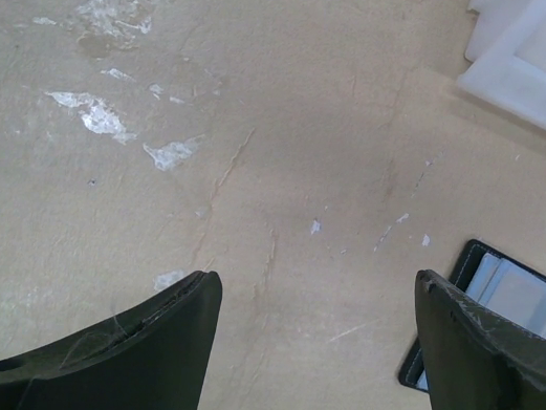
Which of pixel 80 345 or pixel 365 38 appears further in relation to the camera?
pixel 365 38

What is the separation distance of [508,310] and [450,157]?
0.355 ft

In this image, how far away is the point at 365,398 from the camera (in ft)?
0.920

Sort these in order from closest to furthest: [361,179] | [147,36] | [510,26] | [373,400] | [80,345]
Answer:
[80,345] → [510,26] → [147,36] → [361,179] → [373,400]

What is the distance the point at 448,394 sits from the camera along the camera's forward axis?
0.102 metres

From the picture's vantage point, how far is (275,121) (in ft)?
0.815

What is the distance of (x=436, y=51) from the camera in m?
0.254

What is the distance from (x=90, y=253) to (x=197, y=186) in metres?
0.064

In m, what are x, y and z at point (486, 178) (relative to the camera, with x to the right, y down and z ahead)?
(0.136, -0.017, 0.270)

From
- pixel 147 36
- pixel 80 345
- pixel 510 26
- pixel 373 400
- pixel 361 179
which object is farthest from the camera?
pixel 373 400

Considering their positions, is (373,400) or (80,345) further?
(373,400)

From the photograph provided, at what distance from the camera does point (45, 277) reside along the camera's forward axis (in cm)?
24.5

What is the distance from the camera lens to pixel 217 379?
0.265 metres

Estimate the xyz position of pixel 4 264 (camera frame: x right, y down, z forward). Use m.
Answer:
(-0.131, 0.029, 0.242)

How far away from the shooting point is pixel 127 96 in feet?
0.779

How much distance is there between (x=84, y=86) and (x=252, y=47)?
8.5 centimetres

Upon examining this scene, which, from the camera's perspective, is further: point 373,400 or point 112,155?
point 373,400

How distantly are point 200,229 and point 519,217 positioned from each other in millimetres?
202

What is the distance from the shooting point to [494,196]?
27.3 centimetres

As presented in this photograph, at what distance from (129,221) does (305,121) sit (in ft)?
0.352

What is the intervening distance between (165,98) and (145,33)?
32mm

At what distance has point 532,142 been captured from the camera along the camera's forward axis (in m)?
0.271

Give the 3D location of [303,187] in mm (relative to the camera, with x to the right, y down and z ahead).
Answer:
(18, -10, 256)
